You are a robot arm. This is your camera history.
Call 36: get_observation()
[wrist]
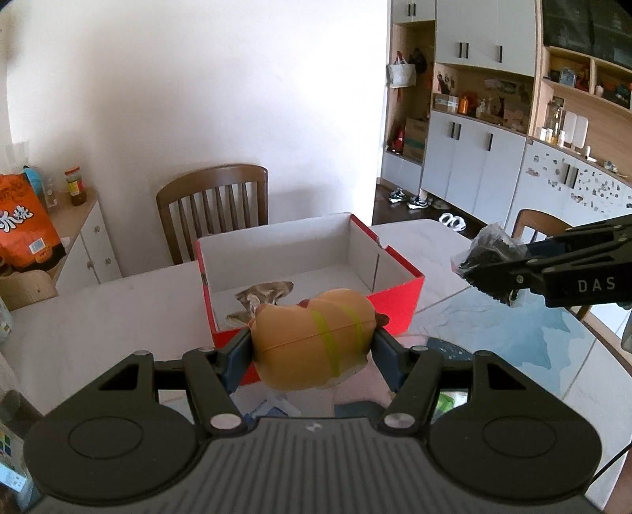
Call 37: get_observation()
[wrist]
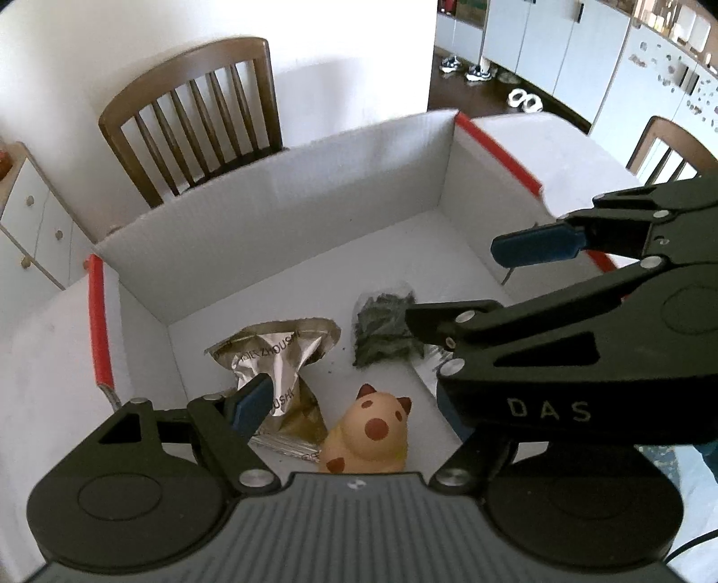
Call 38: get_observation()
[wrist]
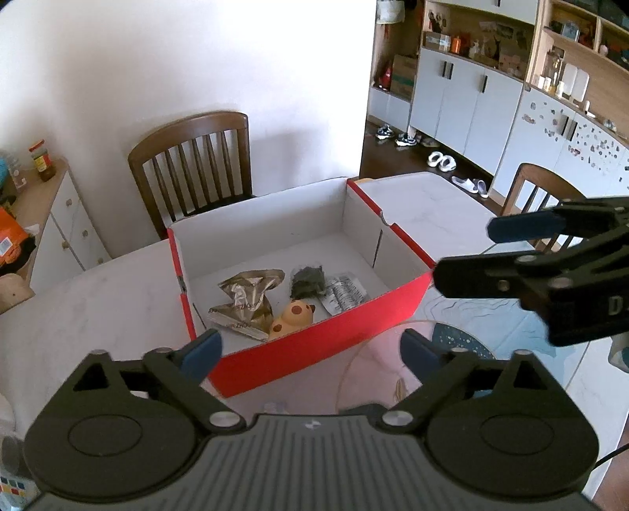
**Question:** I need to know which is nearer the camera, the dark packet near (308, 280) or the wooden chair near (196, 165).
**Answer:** dark packet

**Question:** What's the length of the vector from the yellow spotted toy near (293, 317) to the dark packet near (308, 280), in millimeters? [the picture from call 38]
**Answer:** 80

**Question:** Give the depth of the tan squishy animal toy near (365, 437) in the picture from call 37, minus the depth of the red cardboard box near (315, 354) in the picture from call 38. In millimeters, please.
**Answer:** -160

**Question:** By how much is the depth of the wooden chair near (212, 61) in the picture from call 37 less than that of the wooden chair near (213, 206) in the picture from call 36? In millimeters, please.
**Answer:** 523

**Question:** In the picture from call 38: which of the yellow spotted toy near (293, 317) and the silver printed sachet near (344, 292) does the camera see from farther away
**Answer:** silver printed sachet

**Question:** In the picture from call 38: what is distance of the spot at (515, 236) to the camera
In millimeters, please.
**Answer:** 153

